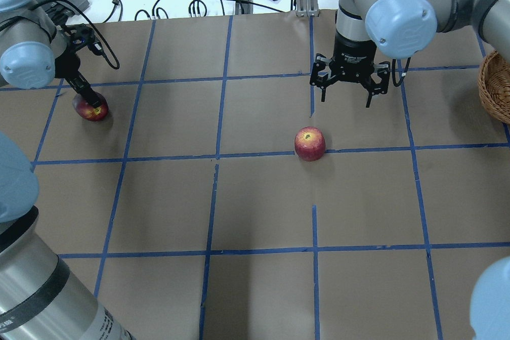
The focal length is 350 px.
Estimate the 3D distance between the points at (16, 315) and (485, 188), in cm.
85.6
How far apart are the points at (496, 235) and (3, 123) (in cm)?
130.0
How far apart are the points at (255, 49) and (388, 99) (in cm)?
41.0
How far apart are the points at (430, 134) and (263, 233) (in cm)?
47.7
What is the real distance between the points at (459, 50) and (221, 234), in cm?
80.3
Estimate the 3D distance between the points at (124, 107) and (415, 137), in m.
0.79
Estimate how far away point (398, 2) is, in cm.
41.1
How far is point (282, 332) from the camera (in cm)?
71.8
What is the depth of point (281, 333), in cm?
71.8
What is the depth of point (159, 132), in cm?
93.9
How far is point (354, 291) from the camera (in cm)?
74.4
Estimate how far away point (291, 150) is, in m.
0.89
